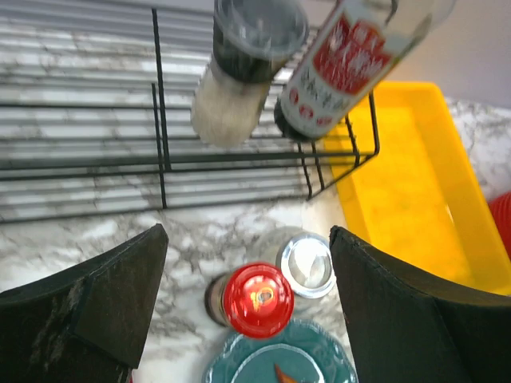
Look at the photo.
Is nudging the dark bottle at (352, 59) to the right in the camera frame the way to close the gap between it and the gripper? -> no
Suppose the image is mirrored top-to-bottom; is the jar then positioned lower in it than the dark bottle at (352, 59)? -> no
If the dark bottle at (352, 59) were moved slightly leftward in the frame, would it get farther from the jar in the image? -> no
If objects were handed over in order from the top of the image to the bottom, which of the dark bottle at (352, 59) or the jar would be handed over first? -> the dark bottle
